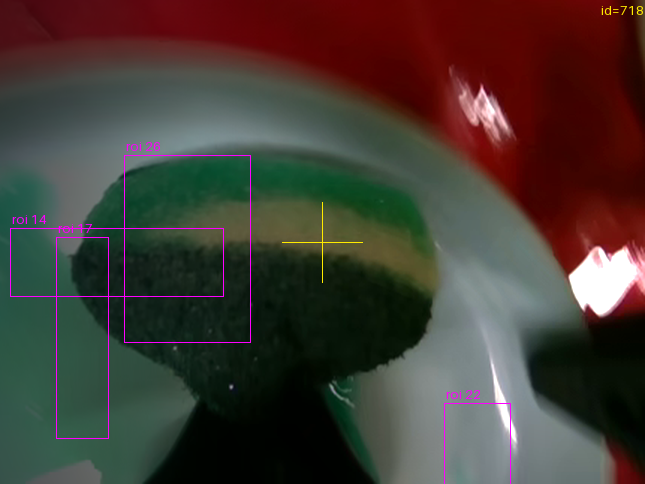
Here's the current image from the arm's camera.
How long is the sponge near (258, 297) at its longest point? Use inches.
2.6 inches
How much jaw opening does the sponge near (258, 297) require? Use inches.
1.6 inches
